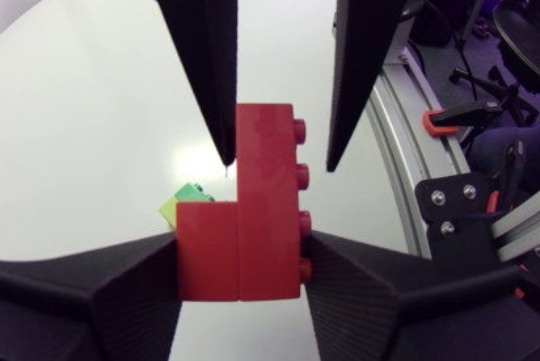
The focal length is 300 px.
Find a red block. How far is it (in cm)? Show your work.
Location: (268, 192)
Opposite edges: (268, 105), (268, 298)
Apparent span = 298 - 105 = 193 px
Real span ~ 5.7 cm
Depth = focal length * real span / apparent span = 300 * 5.7 / 193 = 8.9 cm
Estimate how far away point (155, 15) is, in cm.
47.8
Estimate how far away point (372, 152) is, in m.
0.298
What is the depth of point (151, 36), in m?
0.440
